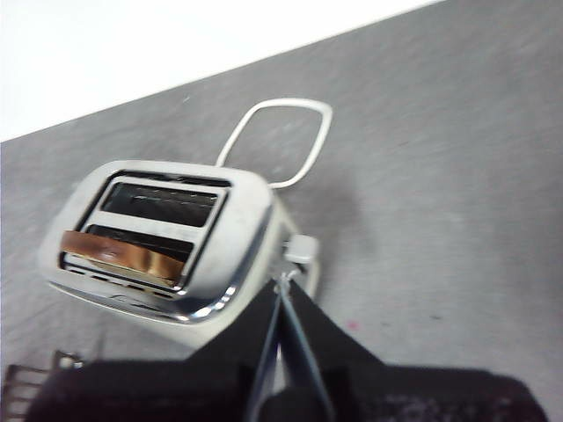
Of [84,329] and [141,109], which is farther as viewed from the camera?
[141,109]

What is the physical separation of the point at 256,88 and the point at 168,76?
0.711 ft

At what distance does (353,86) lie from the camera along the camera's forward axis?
0.647m

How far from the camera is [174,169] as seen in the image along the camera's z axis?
41.0 cm

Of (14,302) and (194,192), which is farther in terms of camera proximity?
(14,302)

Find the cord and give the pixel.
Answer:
(323, 134)

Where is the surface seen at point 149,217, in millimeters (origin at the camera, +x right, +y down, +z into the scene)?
(-138, 8, 395)

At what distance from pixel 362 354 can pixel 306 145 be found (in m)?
0.546

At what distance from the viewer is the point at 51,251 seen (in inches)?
15.81

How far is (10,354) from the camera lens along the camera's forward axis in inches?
23.64

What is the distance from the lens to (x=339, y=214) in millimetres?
529

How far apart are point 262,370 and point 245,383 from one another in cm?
2.1

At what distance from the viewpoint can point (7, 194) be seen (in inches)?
32.58

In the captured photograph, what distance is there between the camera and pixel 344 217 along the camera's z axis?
0.525 metres

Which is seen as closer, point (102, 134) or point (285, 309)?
point (285, 309)

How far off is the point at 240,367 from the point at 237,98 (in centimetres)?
71.5

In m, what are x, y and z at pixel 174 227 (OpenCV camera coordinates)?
(-0.106, 0.016, 0.369)

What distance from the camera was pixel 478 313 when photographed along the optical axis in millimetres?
411

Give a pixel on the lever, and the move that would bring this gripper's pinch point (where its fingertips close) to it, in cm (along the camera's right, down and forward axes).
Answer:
(299, 249), offset (1.0, 1.1, 23.3)
